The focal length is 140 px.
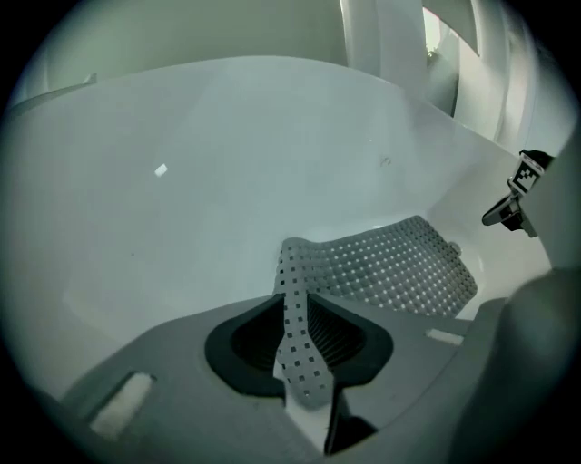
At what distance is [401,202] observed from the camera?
1.248 ft

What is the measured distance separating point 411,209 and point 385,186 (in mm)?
176

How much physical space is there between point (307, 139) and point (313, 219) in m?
0.197

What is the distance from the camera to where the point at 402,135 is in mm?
282

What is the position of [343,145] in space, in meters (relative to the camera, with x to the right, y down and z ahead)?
(0.125, -0.206, 0.287)

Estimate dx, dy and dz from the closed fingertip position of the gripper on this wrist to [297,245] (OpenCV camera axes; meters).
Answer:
(0.007, -0.015, 0.252)

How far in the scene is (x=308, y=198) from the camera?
331 mm

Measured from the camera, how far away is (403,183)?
354 mm

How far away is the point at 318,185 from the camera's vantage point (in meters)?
0.322

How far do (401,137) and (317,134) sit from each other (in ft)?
0.869

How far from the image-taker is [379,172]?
329mm

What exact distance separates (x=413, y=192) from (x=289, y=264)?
1.581ft

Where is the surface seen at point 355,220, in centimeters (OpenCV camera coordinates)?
(18.4, -2.9, 37.5)

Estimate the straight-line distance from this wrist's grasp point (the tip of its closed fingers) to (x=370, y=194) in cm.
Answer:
36.1

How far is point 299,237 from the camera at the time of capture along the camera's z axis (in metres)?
0.367

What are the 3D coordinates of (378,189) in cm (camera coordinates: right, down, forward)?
(25.0, -11.9, 35.0)

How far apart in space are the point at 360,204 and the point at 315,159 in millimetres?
178

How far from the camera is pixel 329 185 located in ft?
1.067

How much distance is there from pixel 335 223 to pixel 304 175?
15.5 cm

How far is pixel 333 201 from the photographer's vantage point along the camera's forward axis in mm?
344

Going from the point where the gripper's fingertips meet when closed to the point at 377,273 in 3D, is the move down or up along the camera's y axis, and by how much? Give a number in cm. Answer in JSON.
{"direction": "down", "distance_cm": 5.2}
